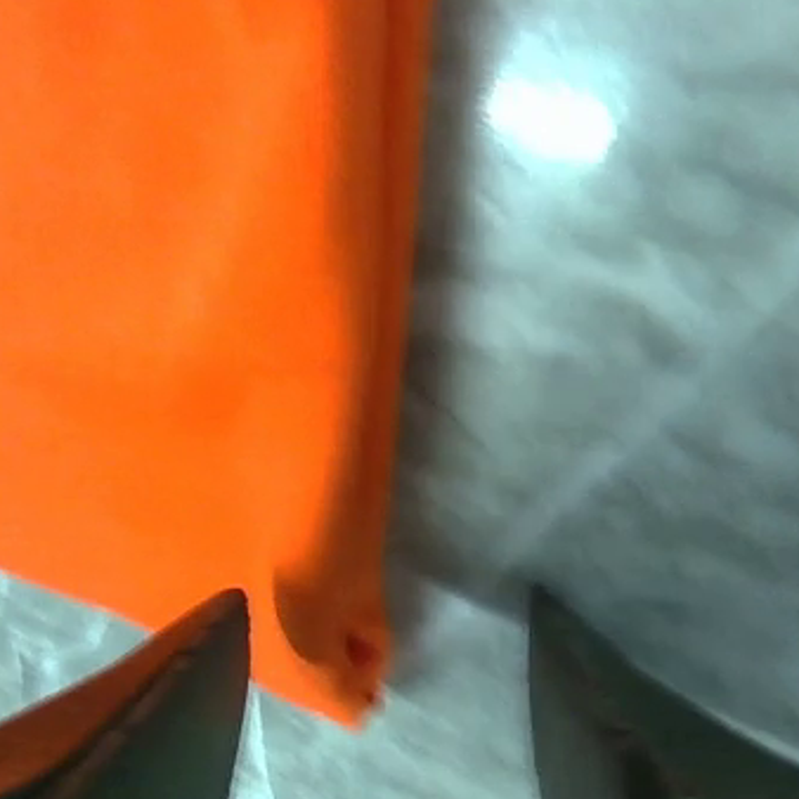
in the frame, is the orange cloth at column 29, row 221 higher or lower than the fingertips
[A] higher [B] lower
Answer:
[A] higher
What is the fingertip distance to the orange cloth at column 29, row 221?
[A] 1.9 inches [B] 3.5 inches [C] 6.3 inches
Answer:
[B] 3.5 inches
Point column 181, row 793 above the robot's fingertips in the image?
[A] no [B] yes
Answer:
[A] no
